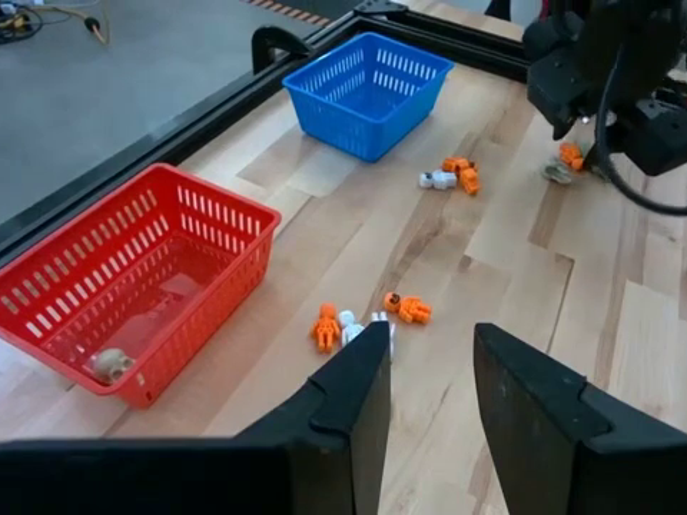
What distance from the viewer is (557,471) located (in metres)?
0.062

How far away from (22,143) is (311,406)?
219.5 centimetres

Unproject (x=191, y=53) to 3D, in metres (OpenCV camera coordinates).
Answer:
(-0.738, -0.998, 2.354)

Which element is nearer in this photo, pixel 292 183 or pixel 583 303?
pixel 583 303

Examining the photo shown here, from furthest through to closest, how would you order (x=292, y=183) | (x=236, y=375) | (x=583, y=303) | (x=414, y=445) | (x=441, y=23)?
1. (x=441, y=23)
2. (x=292, y=183)
3. (x=583, y=303)
4. (x=236, y=375)
5. (x=414, y=445)

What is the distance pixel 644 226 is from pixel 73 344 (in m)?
0.472

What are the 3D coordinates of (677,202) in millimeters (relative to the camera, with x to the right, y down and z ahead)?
(334, -55, 428)

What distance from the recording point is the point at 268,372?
309 millimetres

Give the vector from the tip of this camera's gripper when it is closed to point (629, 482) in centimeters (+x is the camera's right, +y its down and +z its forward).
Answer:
(0.9, 0.4, -6.2)

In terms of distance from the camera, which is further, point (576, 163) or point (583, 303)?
point (576, 163)

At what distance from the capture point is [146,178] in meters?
0.350

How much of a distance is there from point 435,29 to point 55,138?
1.755 m

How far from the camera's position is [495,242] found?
389mm

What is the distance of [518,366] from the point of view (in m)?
0.078

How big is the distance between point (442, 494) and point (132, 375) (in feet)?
0.594

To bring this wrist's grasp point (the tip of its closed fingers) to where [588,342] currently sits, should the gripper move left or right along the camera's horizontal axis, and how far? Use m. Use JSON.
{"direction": "right", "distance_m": 0.159}

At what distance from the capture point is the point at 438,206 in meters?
0.418

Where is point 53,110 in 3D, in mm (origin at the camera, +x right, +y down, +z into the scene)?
(-1167, -595, 2002)

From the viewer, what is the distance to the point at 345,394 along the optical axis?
7.0 centimetres

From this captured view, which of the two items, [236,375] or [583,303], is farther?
[583,303]

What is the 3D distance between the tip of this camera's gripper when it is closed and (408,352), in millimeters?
217

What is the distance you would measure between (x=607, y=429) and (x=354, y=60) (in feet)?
1.721

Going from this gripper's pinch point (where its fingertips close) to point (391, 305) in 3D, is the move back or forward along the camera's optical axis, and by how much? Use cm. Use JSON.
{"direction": "forward", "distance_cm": 22.7}

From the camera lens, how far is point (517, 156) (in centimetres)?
47.1

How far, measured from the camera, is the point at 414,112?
0.469 metres

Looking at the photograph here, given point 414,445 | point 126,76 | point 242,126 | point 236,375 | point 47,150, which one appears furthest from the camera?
point 126,76

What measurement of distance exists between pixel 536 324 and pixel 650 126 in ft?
0.604
